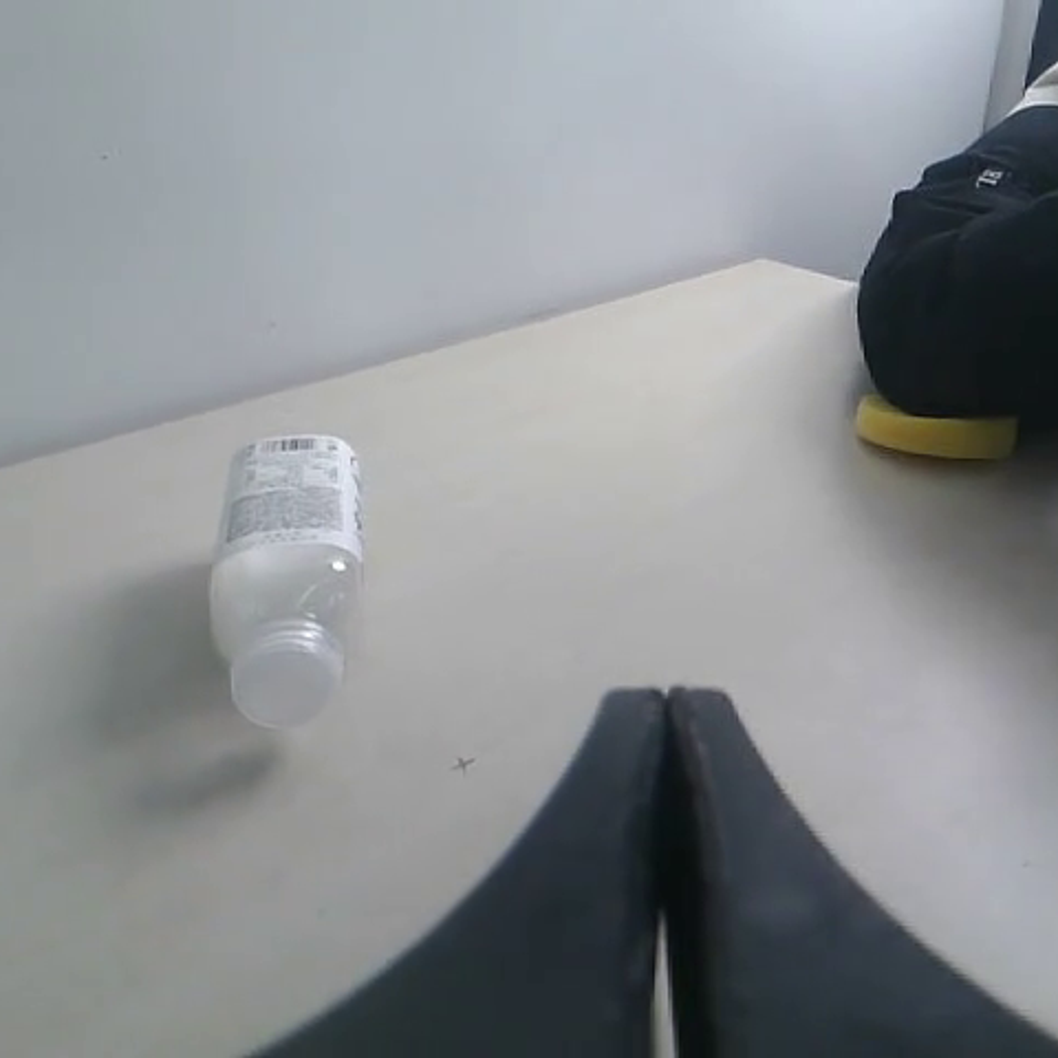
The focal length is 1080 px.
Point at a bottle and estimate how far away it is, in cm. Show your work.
Location: (287, 571)
Edge pixels: (212, 572), (361, 588)
Apparent size = √((361 − 212)² + (588 − 572)²) = 150 px
Physical size ≈ 6.0 cm
Distance from the camera = focal length × physical size / apparent size = 1080 × 6.0 / 150 = 43.2 cm
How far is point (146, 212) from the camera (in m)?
0.656
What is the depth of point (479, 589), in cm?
54.1
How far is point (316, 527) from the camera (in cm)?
46.6
